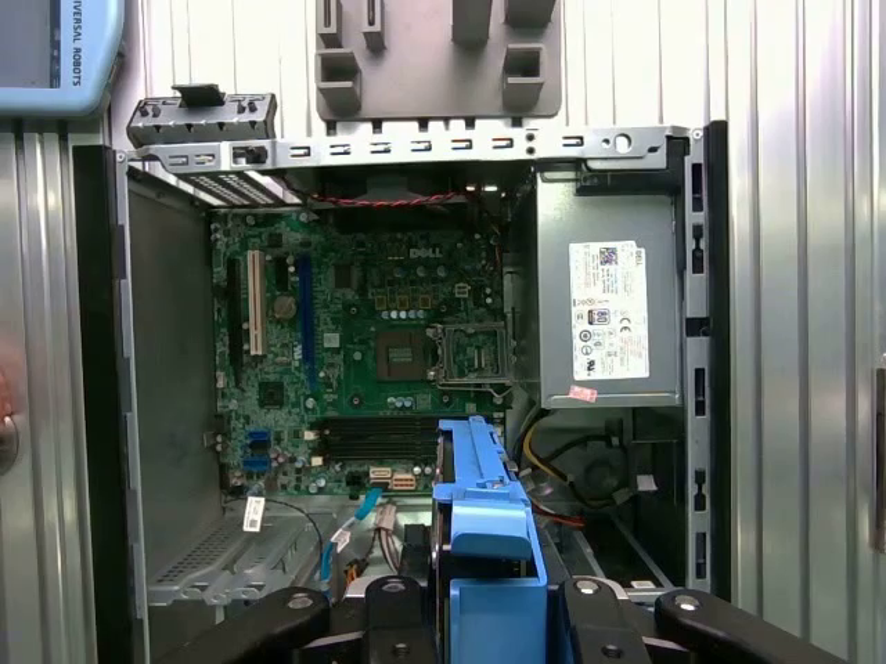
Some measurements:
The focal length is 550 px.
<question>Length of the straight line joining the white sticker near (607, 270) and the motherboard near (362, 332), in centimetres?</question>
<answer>I'd say 22.1 centimetres.</answer>
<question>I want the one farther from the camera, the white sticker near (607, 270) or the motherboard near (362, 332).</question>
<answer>the motherboard</answer>
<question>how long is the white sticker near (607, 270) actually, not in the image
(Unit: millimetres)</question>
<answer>close to 77 millimetres</answer>
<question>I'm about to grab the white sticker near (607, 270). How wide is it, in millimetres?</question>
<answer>It's about 43 millimetres across.</answer>
